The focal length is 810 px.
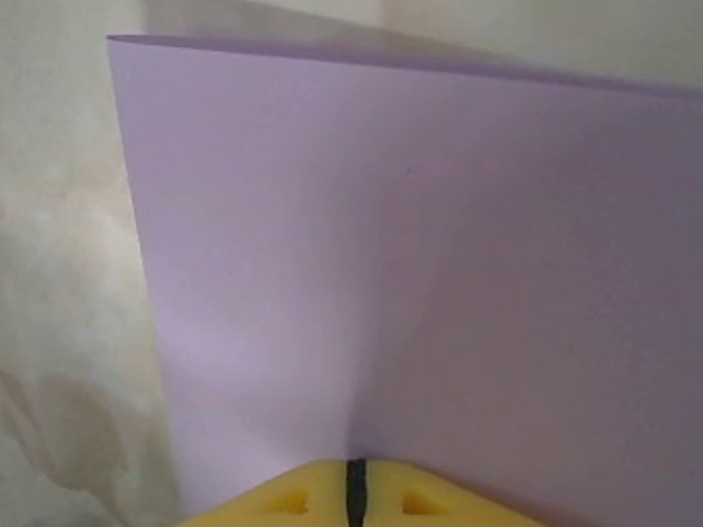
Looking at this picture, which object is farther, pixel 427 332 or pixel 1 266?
pixel 1 266

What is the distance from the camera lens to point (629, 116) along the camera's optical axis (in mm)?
61

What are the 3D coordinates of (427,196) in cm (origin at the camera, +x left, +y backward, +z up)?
(-0.7, -7.5, 0.6)

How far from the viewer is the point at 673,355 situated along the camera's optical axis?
2.60 inches

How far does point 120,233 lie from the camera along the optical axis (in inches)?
4.46

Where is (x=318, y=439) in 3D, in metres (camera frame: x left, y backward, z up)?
(0.004, -0.098, -0.021)

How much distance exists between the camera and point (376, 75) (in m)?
0.07

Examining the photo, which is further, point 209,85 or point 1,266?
point 1,266

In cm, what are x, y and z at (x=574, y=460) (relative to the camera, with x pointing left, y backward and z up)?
(-2.1, -7.6, -1.8)

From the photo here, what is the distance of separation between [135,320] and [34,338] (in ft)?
0.11

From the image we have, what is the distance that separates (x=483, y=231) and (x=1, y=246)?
3.84 inches

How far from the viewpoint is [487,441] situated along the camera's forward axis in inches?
3.23

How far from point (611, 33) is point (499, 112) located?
11mm

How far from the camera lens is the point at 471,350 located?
7.9 centimetres

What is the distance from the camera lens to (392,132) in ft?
0.24

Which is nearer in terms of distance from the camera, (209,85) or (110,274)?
(209,85)

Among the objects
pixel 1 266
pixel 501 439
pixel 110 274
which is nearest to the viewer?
pixel 501 439

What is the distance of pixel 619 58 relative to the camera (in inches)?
2.40

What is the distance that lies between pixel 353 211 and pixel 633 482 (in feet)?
0.12

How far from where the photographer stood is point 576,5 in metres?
0.06

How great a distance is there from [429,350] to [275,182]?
0.02m

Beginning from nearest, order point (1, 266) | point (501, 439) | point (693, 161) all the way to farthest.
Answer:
point (693, 161), point (501, 439), point (1, 266)
